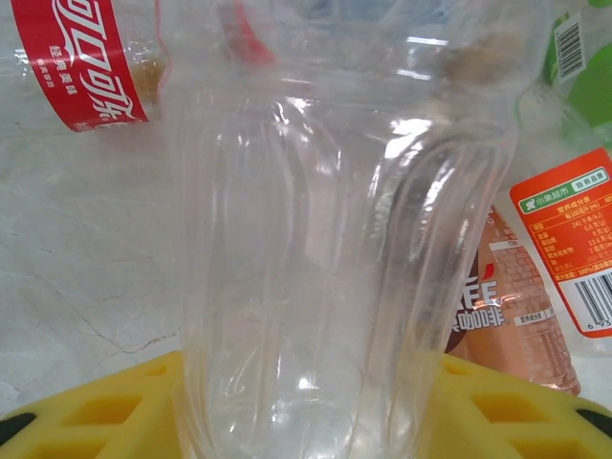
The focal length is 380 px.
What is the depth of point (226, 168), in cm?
18.6
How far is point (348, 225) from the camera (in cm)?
18.5
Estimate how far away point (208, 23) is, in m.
0.196
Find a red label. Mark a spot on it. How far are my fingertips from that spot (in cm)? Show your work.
Where the fingertips would meet: at (303, 372), depth ~ 9.3 cm
Red label: at (71, 40), depth ~ 12.7 cm
Forward = object depth - fingertip depth = 12.7 - 9.3 = 3.4 cm
Right of the fingertips ~ -7.9 cm
Down from the fingertips ~ -10.0 cm
Distance = sqrt(forward**2 + right**2 + down**2) = sqrt(3.4**2 + (-7.9)**2 + (-10.0)**2) = 13.2 cm
